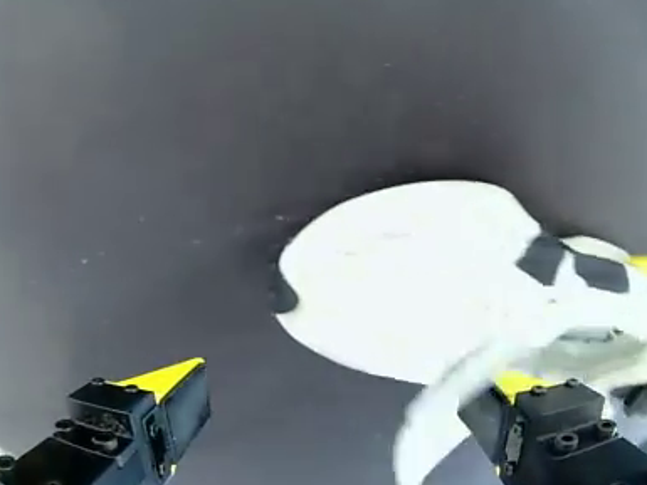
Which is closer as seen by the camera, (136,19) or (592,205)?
(136,19)

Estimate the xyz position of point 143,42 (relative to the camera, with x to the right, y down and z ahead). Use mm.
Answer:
(-105, -114, 163)

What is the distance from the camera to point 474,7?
0.547 ft

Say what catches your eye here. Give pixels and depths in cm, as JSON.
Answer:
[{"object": "shoe", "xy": [426, 274], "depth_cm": 14.8}]

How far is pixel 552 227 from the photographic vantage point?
8.40 inches

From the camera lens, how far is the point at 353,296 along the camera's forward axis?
15.0cm

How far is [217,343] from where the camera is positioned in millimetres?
221

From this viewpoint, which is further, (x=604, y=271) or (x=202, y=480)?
(x=202, y=480)

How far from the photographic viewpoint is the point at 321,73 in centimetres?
17.7

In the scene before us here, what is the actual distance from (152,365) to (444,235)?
212 mm

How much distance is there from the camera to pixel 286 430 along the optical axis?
0.25 meters

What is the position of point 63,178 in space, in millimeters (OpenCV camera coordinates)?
(-168, -39, 182)

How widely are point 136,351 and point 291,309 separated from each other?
144mm

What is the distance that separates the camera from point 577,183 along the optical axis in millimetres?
205

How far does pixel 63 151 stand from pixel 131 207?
2.52 inches

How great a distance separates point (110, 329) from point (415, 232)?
212 mm

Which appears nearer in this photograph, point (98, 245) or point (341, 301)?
point (341, 301)

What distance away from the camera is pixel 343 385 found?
238mm
